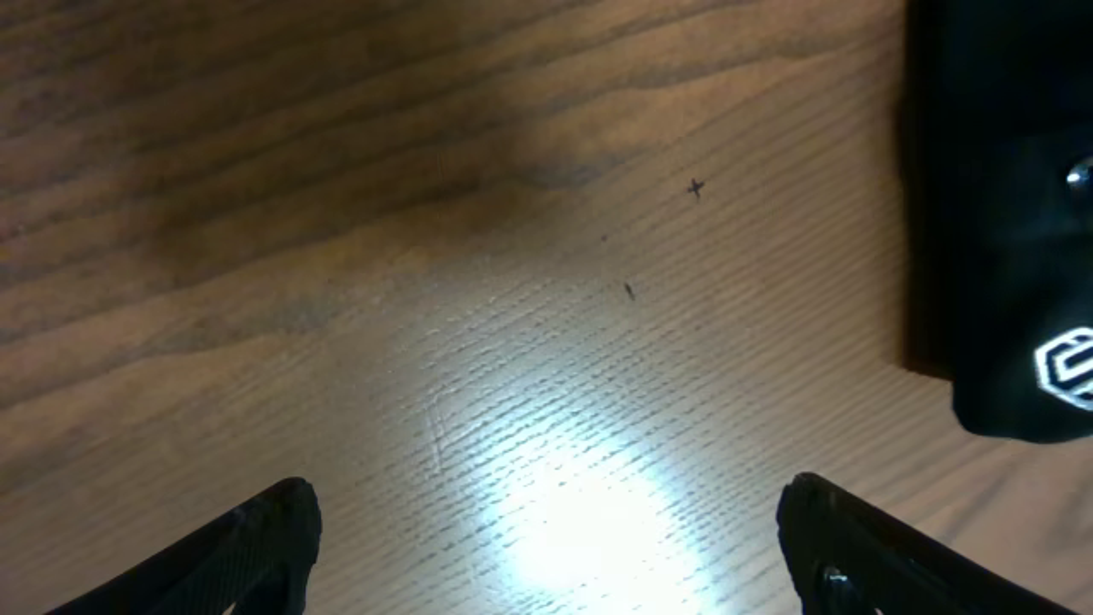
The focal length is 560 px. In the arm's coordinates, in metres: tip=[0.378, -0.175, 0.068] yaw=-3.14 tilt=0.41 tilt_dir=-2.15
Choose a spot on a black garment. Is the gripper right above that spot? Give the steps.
Black garment: pixel (999, 52)
Spot straight below the gripper: (489, 388)
Gap right in the image ≈ 0.147 m
Gap up in the image ≈ 0.102 m
Image right, in the arm's axes = (cos(yaw), sin(yaw)) = (cos(-3.14), sin(-3.14)) = (-1.000, -0.002)
Image up, in the arm's axes = (-sin(yaw), cos(yaw)) = (0.002, -1.000)
Move = gap right * image right + gap up * image up = 0.147 * (-1.000, -0.002) + 0.102 * (0.002, -1.000) = (-0.147, -0.102) m
New position = tip + move = (0.378, -0.175) + (-0.147, -0.102) = (0.231, -0.277) m
Length of the move = sqrt((-0.147)^2 + (-0.102)^2) = 0.179 m
Lined up (within 0.02 m)? 0.179 >= 0.02, so no
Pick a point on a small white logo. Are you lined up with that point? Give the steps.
Small white logo: pixel (1064, 356)
Spot straight below the gripper: (489, 388)
Gap right in the image ≈ 0.166 m
Gap up in the image ≈ 0.013 m
Image right, in the arm's axes = (cos(yaw), sin(yaw)) = (cos(-3.14), sin(-3.14)) = (-1.000, -0.002)
Image up, in the arm's axes = (-sin(yaw), cos(yaw)) = (0.002, -1.000)
Move = gap right * image right + gap up * image up = 0.166 * (-1.000, -0.002) + 0.013 * (0.002, -1.000) = (-0.166, -0.013) m
New position = tip + move = (0.378, -0.175) + (-0.166, -0.013) = (0.212, -0.188) m
Length of the move = sqrt((-0.166)^2 + (-0.013)^2) = 0.167 m
Lined up (within 0.02 m)? 0.167 >= 0.02, so no
